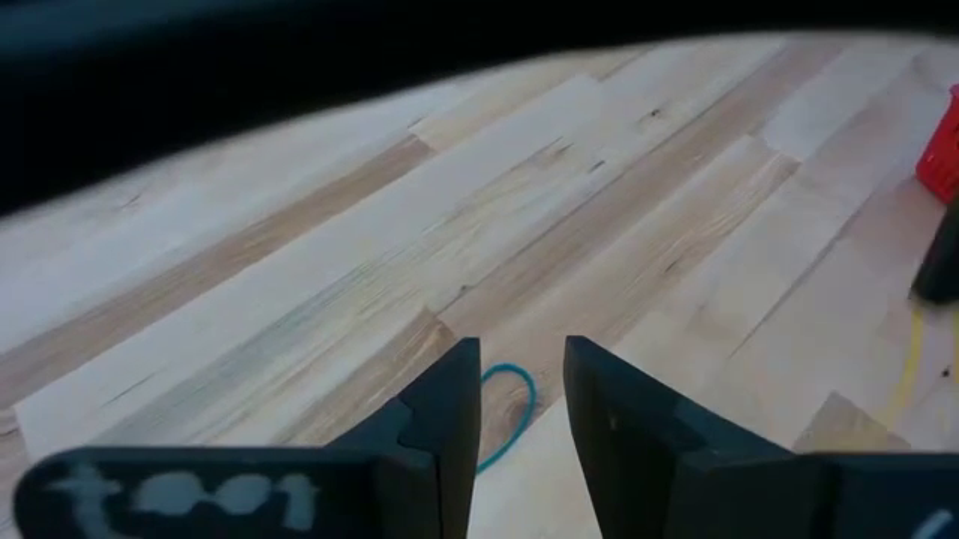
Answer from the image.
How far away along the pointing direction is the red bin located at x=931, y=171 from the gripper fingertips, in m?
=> ~0.217m
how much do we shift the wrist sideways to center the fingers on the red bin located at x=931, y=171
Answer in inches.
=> Right 10.9in
